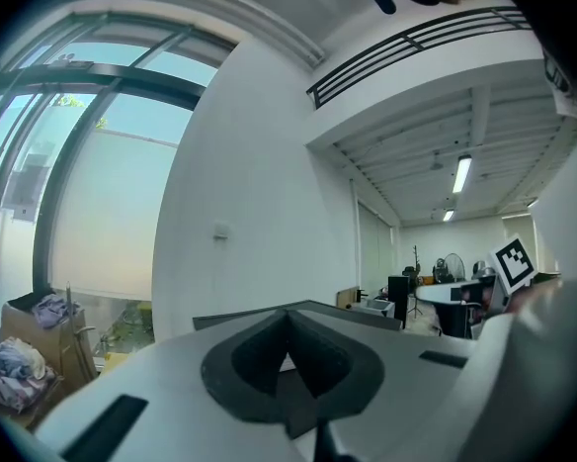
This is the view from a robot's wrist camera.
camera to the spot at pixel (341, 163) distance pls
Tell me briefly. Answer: Roughly 2.06 m from the viewpoint.
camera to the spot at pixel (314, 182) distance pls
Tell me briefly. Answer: Roughly 1.62 m from the viewpoint.
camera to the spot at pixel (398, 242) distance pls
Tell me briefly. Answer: Roughly 4.07 m from the viewpoint.
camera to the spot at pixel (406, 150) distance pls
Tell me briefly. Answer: Roughly 1.73 m from the viewpoint.
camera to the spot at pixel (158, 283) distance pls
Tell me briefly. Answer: Roughly 0.60 m from the viewpoint.
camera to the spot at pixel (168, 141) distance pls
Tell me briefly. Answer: Roughly 0.96 m from the viewpoint.
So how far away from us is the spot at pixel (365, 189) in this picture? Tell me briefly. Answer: The depth is 2.66 m.
